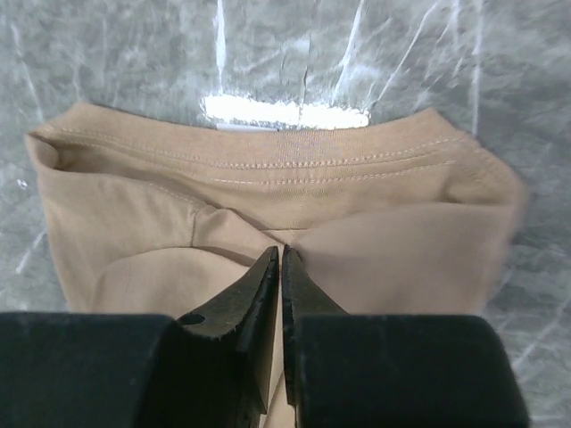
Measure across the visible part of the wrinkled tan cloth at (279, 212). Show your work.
Actual size ≈ 23.7 cm
Edges: (44, 208), (520, 217)
Size in the image = √((520 - 44)² + (217 - 208)²) = 476 px
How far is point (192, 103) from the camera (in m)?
0.17
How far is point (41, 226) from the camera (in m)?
0.23
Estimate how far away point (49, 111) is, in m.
0.20
